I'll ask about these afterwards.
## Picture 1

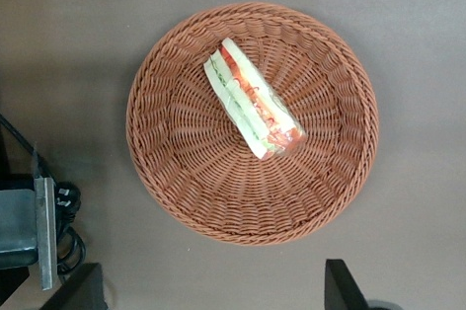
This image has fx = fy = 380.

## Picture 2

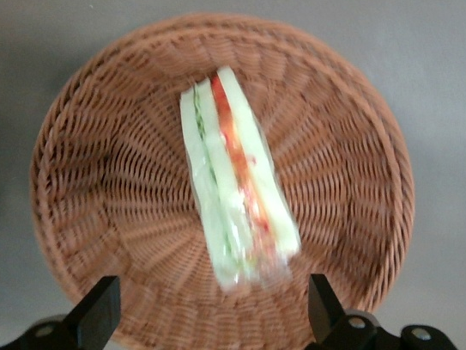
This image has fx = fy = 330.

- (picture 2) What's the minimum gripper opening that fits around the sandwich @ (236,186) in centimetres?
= 5.1
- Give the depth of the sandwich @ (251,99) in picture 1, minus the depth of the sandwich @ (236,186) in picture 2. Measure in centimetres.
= 19.6
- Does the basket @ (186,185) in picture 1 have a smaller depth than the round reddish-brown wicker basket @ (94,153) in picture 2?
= No
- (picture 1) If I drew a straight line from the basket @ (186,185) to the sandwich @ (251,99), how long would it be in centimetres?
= 17.8
